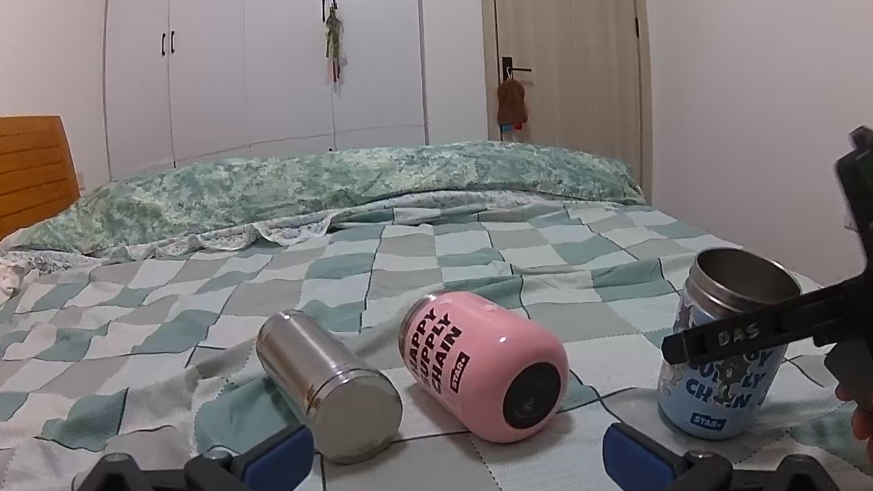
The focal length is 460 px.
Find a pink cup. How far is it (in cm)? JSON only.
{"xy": [493, 366], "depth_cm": 26.6}
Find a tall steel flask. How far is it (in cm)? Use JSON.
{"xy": [351, 407], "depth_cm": 27.0}
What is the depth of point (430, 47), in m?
1.93
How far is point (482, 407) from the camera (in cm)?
26.8
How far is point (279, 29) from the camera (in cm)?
177.0
